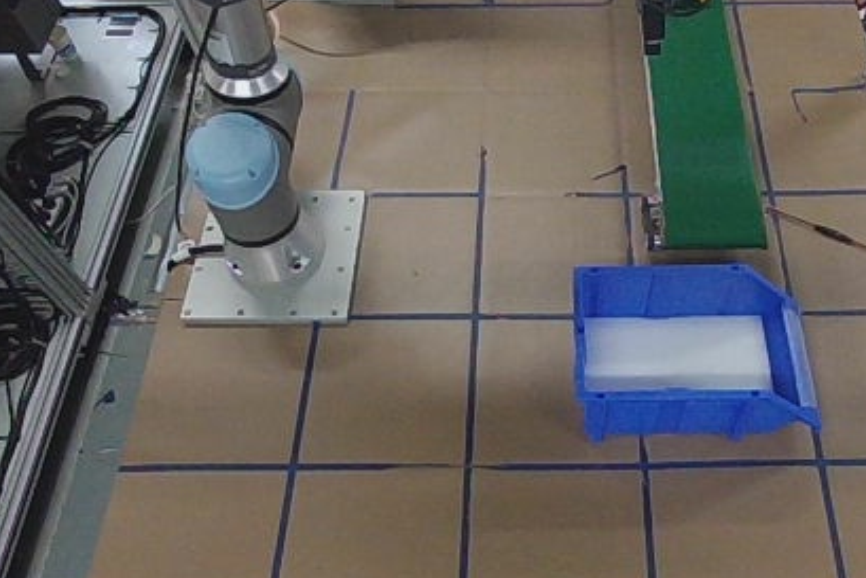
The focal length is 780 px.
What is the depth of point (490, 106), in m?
1.400
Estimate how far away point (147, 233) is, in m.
2.287
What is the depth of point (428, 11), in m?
1.523
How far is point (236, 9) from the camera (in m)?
0.968
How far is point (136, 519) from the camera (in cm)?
102.8
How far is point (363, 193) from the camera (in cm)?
129.1
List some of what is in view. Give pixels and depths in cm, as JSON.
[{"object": "white foam pad", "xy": [689, 350], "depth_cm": 111.1}, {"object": "red black conveyor wire", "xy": [833, 233], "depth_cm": 125.1}]
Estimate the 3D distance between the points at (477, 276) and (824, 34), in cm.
84.6
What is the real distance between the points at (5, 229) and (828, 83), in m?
1.723
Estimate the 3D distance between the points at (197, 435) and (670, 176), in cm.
79.3
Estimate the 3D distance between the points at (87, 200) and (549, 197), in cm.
152.8
